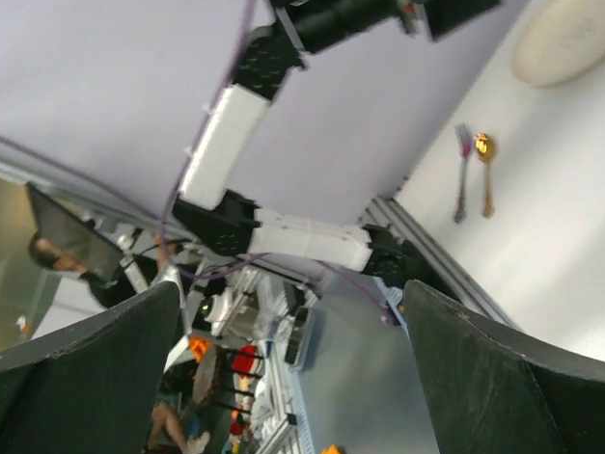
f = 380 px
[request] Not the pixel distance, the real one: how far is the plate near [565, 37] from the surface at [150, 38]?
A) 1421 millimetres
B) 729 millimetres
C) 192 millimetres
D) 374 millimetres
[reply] B
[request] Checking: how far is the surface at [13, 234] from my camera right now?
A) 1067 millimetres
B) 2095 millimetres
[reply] B
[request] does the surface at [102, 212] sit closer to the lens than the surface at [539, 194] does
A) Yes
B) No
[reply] B
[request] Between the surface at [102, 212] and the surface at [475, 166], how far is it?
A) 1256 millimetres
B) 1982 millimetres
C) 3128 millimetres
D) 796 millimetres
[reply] D
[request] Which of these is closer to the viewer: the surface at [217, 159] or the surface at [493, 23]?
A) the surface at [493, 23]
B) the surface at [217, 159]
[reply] B
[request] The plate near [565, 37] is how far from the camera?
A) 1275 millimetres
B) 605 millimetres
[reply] B
